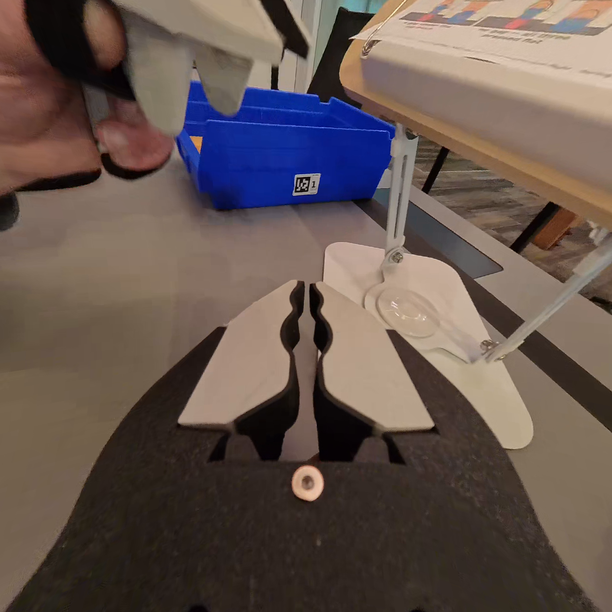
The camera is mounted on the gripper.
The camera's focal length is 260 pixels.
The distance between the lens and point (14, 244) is 243 mm.
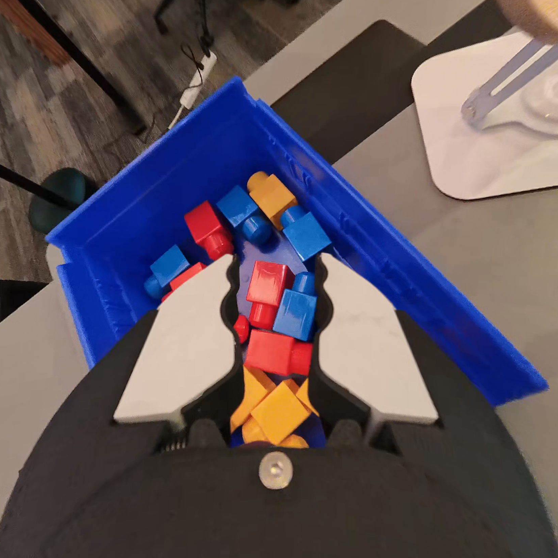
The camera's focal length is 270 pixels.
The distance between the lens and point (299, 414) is 209 mm.
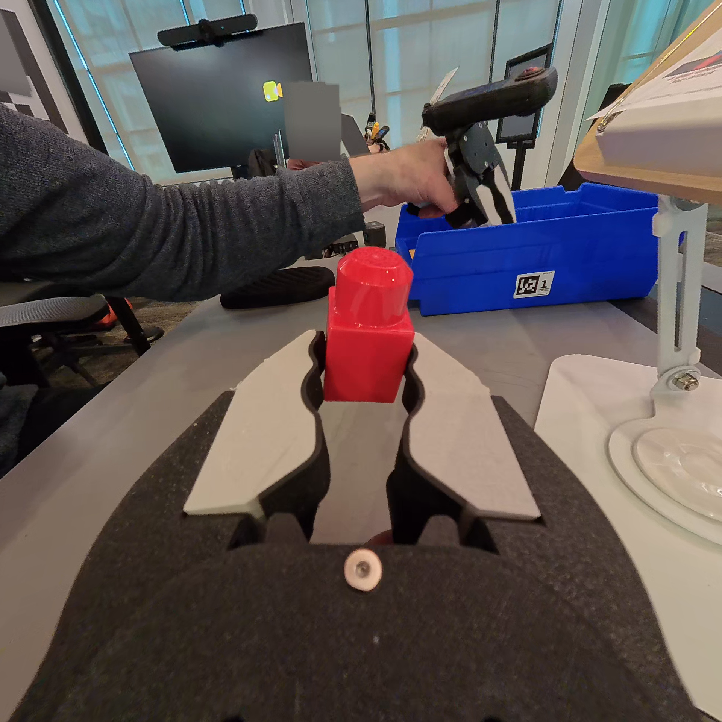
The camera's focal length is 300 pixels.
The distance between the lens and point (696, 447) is 183 mm.
